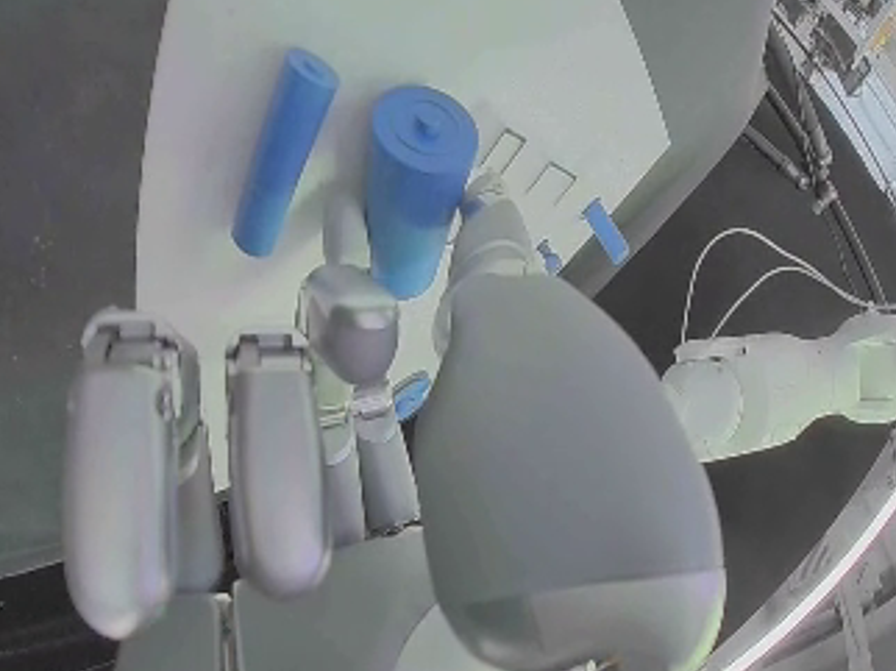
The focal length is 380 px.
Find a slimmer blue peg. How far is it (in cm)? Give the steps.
Pixel: (282, 148)
Edges: (241, 249), (316, 60)
Span in the image = sqrt((316 - 241)^2 + (249 - 60)^2) = 203 px
Actual span: about 5.0 cm
Distance = focal length * actual span / span in the image = 380 * 5.0 / 203 = 9.4 cm
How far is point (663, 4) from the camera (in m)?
0.152
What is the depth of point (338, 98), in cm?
10.3
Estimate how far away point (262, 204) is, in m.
0.097
